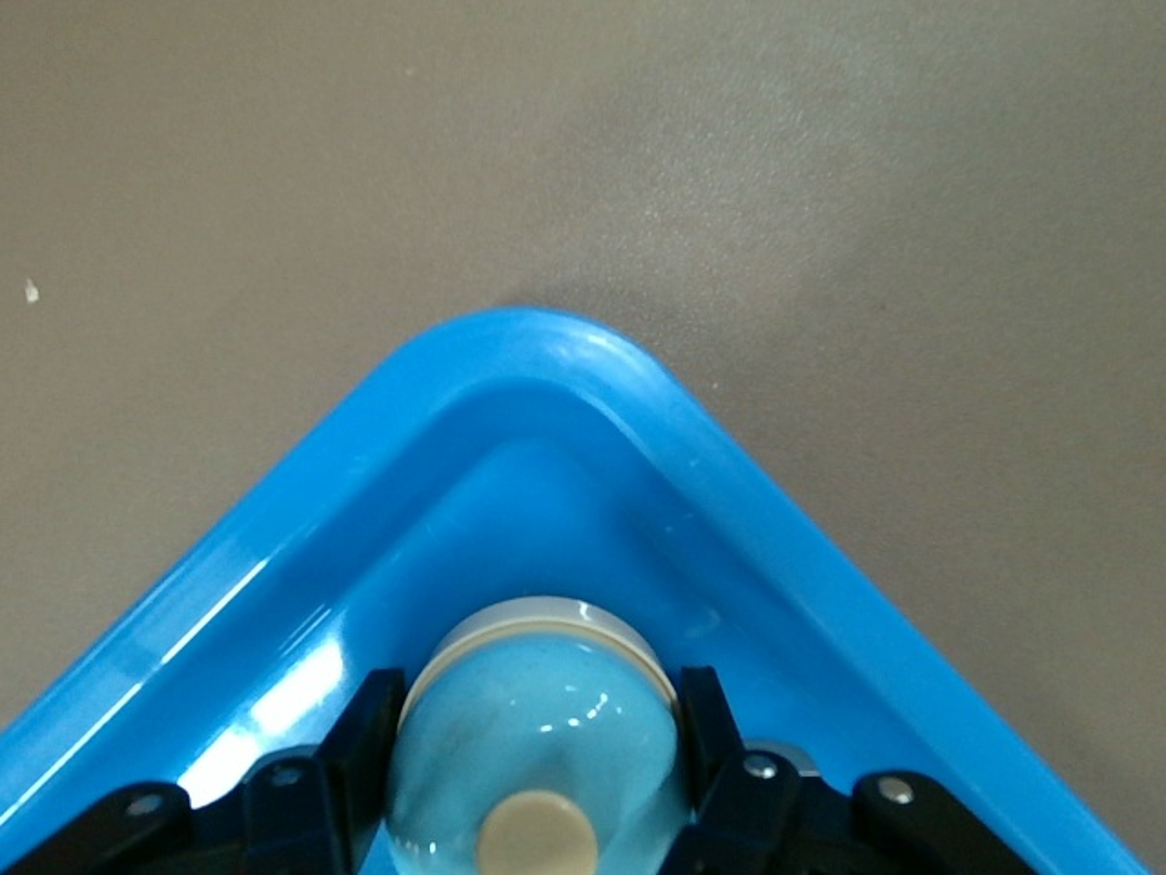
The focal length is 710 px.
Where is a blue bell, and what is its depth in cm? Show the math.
Position in the image: (529, 702)
Edge pixels: (398, 735), (678, 735)
Size in pixels = 678 - 398 = 280 px
True size ~ 5.2 cm
Distance from the camera = focal length * true size / size in pixels = 710 * 5.2 / 280 = 13.2 cm
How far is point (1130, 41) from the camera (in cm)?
16.0
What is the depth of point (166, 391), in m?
0.156
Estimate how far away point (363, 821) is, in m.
0.125
